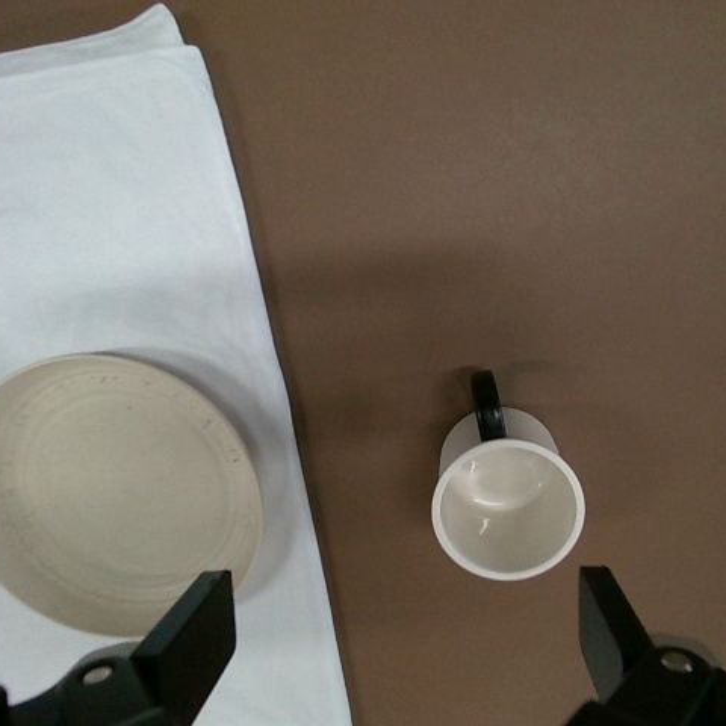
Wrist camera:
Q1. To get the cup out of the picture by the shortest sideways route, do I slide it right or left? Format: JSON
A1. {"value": "right"}

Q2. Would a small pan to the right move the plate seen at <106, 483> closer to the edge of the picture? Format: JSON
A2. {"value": "yes"}

